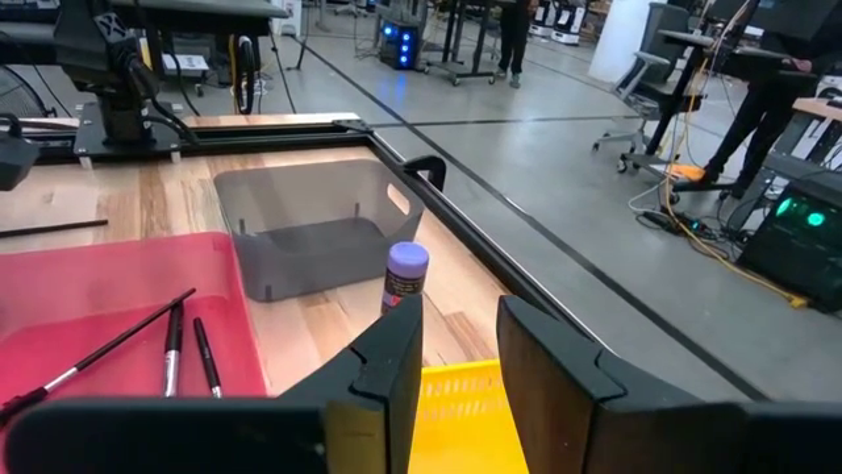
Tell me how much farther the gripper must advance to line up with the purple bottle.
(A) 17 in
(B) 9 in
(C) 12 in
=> (B)
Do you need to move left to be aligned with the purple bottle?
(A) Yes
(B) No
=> (A)
